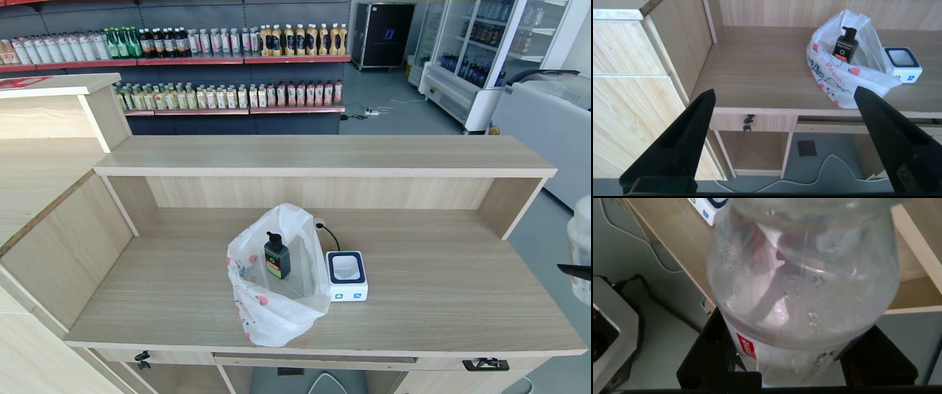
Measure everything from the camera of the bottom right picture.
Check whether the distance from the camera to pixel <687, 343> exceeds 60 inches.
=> No.
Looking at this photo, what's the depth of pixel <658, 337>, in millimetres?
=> 1005
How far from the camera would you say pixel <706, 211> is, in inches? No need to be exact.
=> 17
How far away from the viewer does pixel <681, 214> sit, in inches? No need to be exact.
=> 16
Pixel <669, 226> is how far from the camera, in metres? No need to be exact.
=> 0.40
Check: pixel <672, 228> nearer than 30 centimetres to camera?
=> No.
